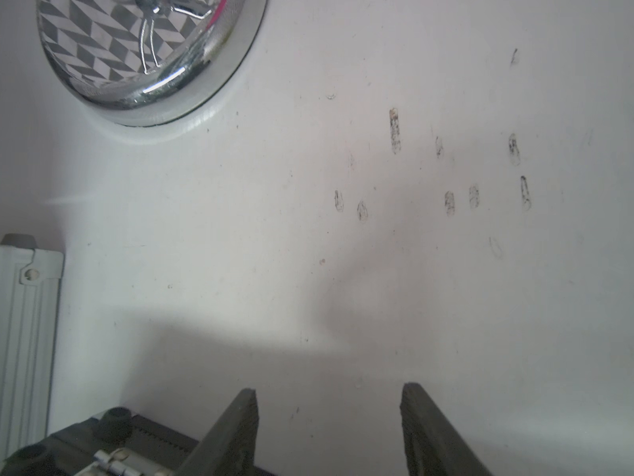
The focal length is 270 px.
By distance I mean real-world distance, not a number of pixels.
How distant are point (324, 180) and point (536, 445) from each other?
0.440 ft

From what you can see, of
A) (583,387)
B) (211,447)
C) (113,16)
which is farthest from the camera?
(113,16)

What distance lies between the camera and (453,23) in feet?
0.451

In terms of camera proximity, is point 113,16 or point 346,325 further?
point 113,16

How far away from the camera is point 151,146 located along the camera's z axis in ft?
0.507

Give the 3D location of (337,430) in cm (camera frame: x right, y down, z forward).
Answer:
(0.9, 8.0, 11.8)

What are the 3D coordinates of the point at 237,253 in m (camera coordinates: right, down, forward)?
(-0.042, 0.008, 0.138)

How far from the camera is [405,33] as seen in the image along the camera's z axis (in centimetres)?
14.0

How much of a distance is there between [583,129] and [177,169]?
0.646 feet

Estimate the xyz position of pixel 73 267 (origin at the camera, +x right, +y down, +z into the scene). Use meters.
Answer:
(-0.150, 0.017, 0.152)

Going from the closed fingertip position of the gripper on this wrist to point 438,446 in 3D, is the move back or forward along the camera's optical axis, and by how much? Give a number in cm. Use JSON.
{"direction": "back", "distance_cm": 2.6}

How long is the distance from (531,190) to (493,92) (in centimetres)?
4.6

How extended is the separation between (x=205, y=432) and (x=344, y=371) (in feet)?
0.249

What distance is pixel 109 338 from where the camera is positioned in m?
0.143

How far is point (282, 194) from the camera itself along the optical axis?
13.9 cm

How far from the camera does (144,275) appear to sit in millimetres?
145

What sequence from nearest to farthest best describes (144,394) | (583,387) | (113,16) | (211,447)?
1. (211,447)
2. (583,387)
3. (144,394)
4. (113,16)

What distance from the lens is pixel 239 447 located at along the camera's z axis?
75mm

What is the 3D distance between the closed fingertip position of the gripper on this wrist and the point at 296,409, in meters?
0.037

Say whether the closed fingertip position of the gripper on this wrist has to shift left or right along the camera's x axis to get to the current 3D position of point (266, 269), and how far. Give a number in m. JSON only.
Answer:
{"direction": "left", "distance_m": 0.025}

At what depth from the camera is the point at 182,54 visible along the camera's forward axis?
135 millimetres

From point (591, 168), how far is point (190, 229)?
0.621 feet

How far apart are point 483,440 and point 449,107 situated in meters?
0.136

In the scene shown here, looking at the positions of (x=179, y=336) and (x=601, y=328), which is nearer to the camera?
(x=601, y=328)

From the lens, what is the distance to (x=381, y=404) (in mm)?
117

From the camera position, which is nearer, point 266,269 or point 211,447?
point 211,447

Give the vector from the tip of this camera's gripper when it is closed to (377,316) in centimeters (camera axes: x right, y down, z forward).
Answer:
(2.8, -1.9, 3.0)
